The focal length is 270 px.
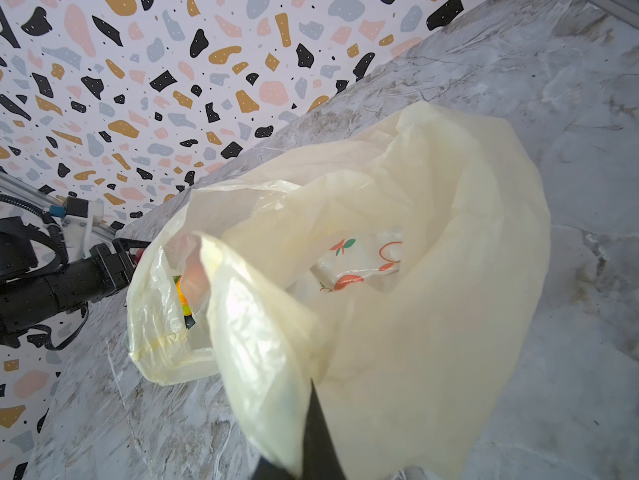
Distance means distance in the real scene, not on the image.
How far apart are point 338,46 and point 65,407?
881mm

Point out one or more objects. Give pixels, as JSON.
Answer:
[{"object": "plastic bag", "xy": [417, 291]}]

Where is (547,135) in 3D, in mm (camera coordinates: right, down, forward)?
(247, -107, 314)

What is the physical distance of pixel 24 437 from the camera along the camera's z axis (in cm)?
55.1

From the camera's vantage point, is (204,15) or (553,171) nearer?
(553,171)

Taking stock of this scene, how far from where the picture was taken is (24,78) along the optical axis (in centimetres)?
47.1

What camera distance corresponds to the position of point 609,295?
0.766ft

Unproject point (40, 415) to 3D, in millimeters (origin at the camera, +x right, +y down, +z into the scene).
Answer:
(-662, 389, 583)

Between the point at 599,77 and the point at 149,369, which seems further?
the point at 599,77

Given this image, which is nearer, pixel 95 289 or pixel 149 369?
pixel 149 369

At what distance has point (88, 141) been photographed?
58.4 centimetres

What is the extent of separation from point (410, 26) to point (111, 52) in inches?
21.67

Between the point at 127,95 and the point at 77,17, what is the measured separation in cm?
12.8

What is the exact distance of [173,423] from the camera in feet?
1.237

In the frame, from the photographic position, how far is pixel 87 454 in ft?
1.415

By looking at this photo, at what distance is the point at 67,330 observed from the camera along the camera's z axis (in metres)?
0.670

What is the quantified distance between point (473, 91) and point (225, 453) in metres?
0.547

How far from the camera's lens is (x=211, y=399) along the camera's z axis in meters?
0.364
